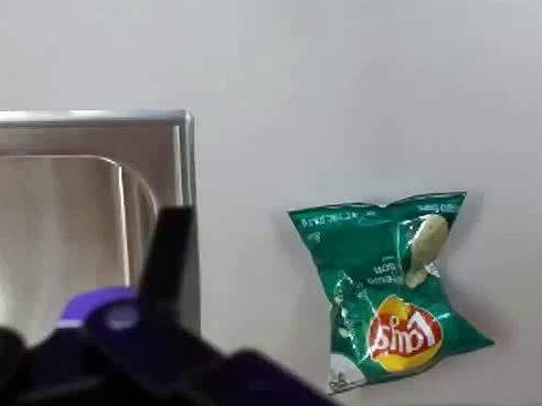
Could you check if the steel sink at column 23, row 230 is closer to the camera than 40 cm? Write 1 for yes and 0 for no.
0
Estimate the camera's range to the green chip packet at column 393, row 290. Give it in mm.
626
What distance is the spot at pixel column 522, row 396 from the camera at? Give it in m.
0.681
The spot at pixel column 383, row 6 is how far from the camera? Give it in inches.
22.0
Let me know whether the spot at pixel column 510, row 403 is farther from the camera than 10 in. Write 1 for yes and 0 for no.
1
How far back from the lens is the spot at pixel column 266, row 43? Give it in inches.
22.2
